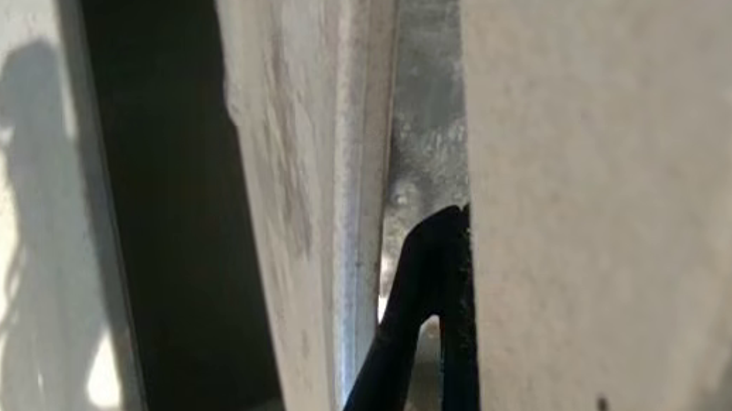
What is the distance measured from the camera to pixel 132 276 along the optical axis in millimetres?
525

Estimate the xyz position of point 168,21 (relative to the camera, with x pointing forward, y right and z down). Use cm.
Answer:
(55.3, -11.6, -10.7)

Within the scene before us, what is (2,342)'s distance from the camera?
597 millimetres

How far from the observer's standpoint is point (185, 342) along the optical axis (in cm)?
54.7

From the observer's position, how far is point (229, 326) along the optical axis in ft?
1.86

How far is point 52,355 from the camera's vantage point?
0.56m

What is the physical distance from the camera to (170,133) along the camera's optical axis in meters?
0.55

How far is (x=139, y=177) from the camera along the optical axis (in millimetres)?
533

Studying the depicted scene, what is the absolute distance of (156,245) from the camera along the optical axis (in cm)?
53.7
